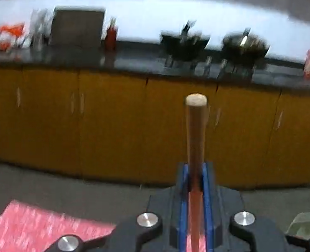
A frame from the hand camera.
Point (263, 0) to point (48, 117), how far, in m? 1.72 m
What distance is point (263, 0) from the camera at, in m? 1.65 m
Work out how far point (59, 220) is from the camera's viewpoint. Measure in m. 0.47 m
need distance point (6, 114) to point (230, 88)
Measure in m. 1.39 m
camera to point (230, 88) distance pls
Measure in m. 1.34 m
